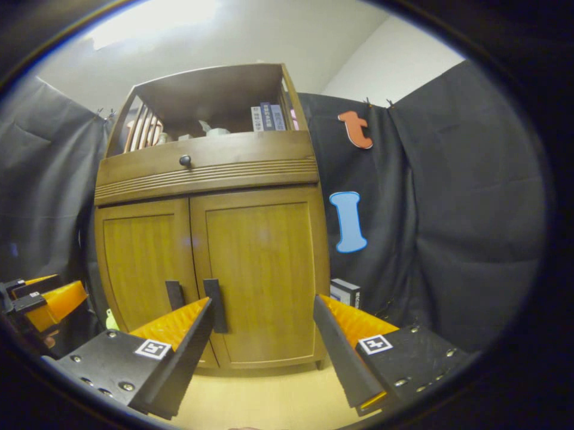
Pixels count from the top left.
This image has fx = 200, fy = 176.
Pick the farther one: the surface at column 333, row 340 or the surface at column 107, row 209.
(a) the surface at column 107, row 209 (b) the surface at column 333, row 340
Answer:
(a) the surface at column 107, row 209
Check whether the distance from the camera to the surface at column 295, row 109 exceeds 30 cm.
(a) Yes (b) No
Answer:
(a) Yes
The surface at column 258, row 325 or the surface at column 412, row 140, farther from camera?
(a) the surface at column 258, row 325 (b) the surface at column 412, row 140
Answer:
(b) the surface at column 412, row 140
